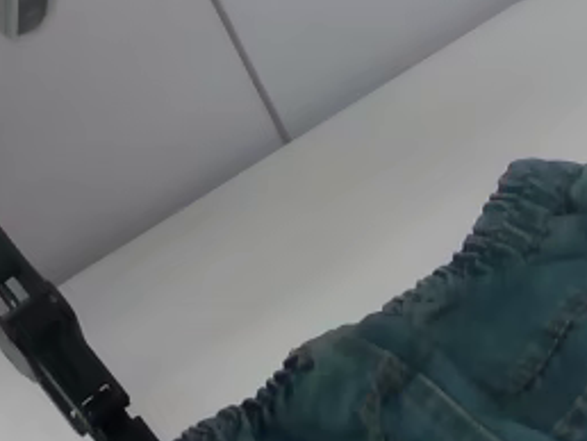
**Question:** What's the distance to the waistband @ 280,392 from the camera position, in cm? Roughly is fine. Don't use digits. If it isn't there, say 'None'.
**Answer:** Fifty-two centimetres.

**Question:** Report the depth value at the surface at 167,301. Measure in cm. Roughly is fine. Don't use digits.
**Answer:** Seventy-five centimetres.

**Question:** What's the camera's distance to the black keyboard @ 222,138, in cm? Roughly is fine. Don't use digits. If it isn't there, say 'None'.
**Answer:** None

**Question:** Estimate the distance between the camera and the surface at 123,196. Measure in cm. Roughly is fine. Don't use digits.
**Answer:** Eighty-seven centimetres.

